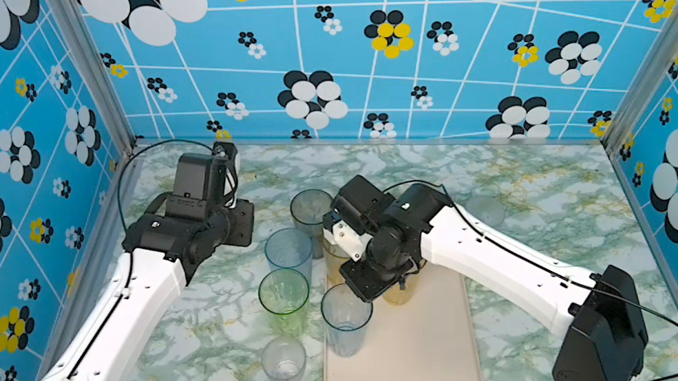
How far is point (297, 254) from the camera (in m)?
0.97
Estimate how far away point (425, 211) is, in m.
0.60
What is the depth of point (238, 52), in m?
1.08
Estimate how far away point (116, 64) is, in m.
1.10
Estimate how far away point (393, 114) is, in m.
1.23
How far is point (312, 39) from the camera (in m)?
1.06
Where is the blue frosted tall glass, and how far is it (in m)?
(288, 247), 0.944 m
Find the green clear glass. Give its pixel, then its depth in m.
(282, 290), 0.892 m
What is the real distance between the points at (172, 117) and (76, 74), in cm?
22.8
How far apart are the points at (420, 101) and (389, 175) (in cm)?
19.1
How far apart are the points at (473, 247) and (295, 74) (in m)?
0.70
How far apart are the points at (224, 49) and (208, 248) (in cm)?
61.3
